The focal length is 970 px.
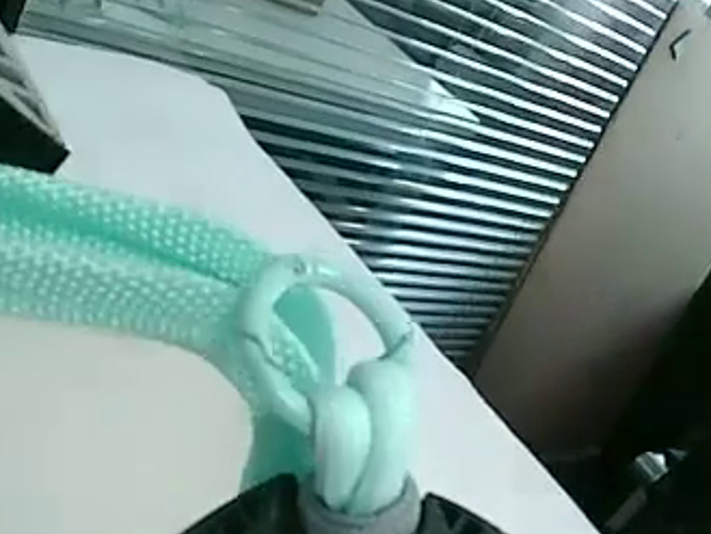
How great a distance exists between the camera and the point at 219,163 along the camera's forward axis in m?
0.69

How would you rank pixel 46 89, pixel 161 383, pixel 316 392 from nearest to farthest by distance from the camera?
pixel 316 392
pixel 161 383
pixel 46 89

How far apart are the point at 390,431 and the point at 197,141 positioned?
0.59 meters

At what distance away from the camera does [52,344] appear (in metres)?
0.45

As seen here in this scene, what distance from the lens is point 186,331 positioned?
0.401ft

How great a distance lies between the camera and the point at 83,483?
387 mm

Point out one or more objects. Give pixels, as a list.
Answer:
- zip cord (344, 422)

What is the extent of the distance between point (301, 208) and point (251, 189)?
3.8 cm

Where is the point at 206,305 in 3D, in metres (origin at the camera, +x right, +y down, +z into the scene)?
(-0.019, 0.005, 0.122)

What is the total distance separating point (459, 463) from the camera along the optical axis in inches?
20.80

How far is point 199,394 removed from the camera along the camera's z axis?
18.48 inches

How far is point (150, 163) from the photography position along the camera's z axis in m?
0.63

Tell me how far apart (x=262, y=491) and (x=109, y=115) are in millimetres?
566

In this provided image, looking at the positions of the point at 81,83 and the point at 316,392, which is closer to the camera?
the point at 316,392

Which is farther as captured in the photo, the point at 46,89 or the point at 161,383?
the point at 46,89

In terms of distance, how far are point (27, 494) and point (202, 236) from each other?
28.3cm

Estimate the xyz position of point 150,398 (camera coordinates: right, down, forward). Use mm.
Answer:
(-94, 61, 448)

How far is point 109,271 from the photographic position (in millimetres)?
128
